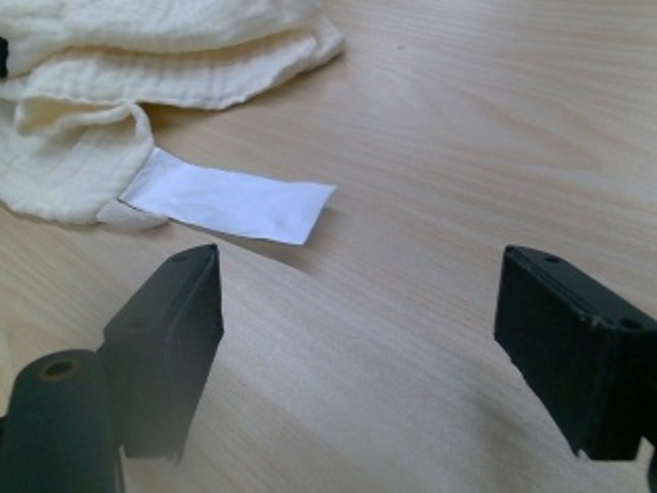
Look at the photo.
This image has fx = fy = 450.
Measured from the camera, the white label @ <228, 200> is 0.181m away.
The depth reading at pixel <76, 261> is 0.176m.
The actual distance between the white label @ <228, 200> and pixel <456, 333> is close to 0.103m.
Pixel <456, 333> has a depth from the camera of 0.132m.
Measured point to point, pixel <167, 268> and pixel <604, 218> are 0.137m apart.
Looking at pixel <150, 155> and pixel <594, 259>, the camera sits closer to pixel <594, 259>.
